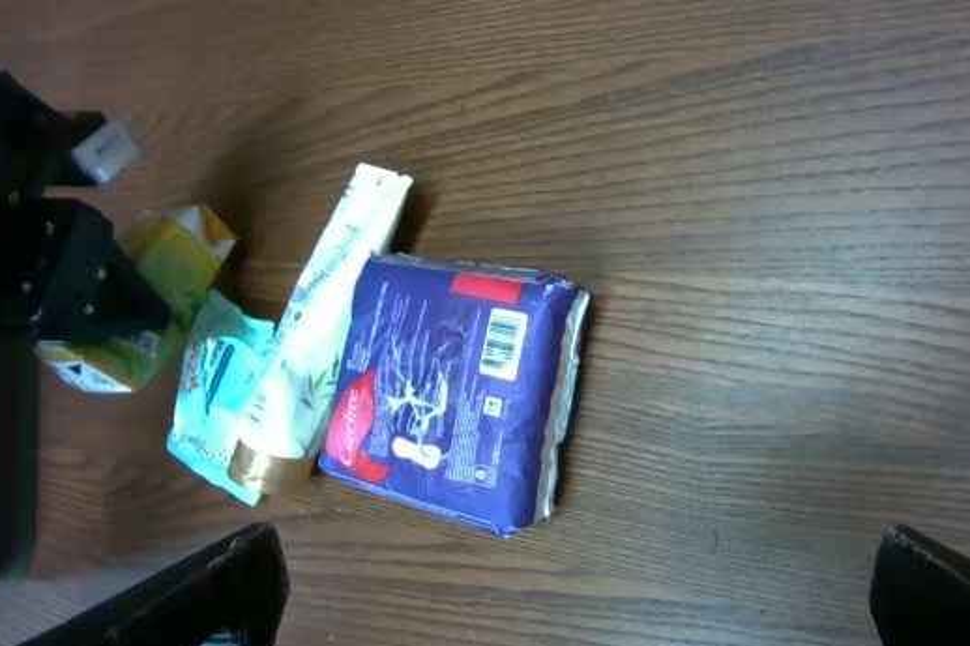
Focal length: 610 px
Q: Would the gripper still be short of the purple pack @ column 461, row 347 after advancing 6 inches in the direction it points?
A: Yep.
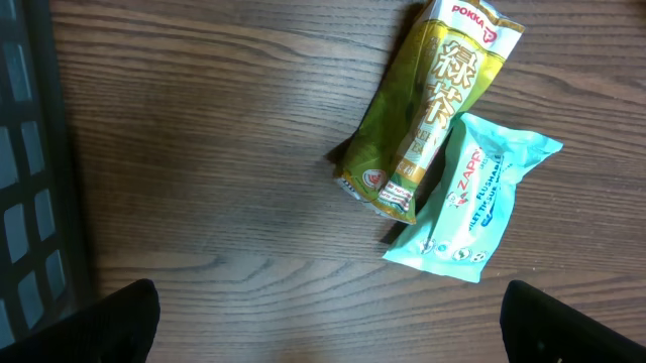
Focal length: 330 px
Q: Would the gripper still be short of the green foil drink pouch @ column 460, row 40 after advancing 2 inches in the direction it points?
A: Yep.
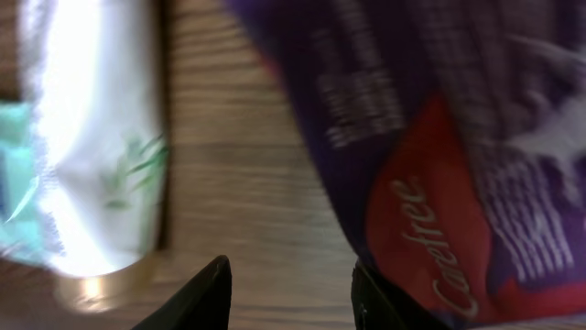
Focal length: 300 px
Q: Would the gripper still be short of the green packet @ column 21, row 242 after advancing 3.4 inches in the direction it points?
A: Nope.
